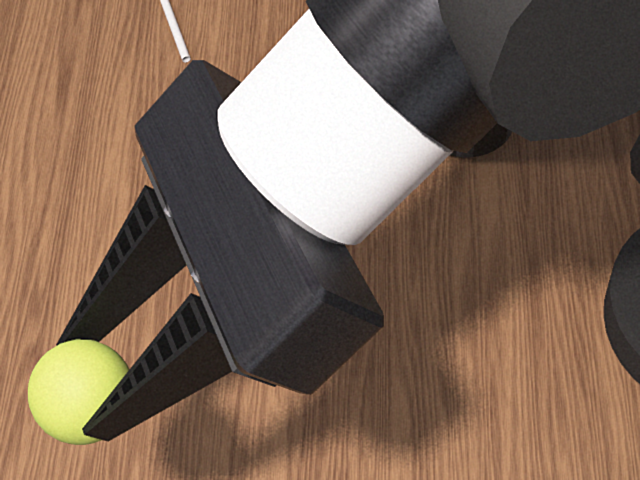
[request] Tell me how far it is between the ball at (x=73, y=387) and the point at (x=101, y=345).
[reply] ~23 mm
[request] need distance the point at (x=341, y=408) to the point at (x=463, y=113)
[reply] ~359 mm
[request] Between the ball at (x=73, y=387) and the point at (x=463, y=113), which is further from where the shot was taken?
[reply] The ball at (x=73, y=387)
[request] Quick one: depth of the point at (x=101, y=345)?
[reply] ~460 mm
